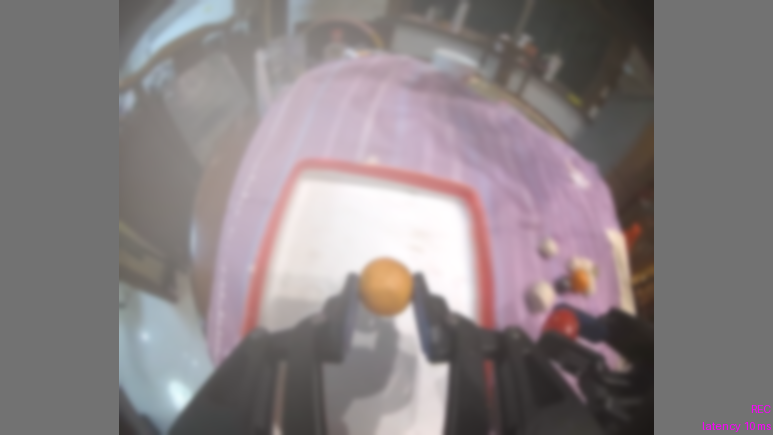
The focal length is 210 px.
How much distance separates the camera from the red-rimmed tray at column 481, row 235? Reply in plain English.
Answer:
196 mm.
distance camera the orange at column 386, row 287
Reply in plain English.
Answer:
Approximately 105 mm.
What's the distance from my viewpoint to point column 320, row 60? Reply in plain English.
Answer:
461 mm from the camera.
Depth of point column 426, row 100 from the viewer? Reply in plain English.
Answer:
342 mm or so.
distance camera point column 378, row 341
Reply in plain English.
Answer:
Close to 155 mm.
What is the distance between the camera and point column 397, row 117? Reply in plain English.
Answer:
I'd say 270 mm.
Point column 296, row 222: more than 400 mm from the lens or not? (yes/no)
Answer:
No
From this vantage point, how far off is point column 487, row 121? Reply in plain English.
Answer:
I'd say 366 mm.
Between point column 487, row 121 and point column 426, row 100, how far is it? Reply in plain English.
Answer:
About 144 mm.
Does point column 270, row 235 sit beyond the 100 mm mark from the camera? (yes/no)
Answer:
Yes
